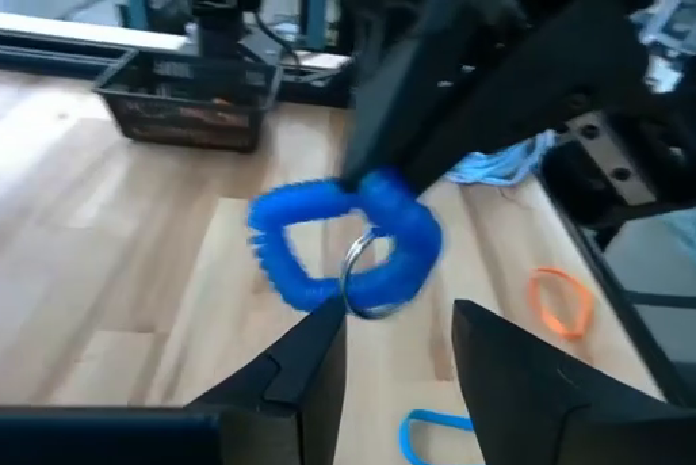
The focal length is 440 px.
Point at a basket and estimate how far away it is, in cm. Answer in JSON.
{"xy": [186, 100], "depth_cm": 39.2}
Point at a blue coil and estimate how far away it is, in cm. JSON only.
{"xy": [312, 201], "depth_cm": 10.1}
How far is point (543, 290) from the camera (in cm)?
34.2
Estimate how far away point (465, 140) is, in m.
0.099
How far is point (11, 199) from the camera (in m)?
0.340
